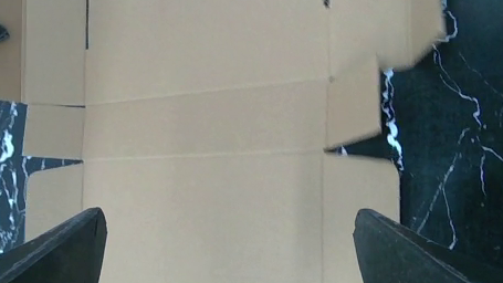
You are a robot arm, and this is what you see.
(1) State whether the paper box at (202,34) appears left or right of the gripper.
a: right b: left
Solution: b
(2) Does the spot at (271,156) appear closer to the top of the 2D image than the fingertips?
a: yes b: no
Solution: a
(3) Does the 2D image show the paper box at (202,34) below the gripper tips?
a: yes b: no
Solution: b
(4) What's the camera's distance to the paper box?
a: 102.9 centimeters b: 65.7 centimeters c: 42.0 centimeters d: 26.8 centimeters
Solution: c
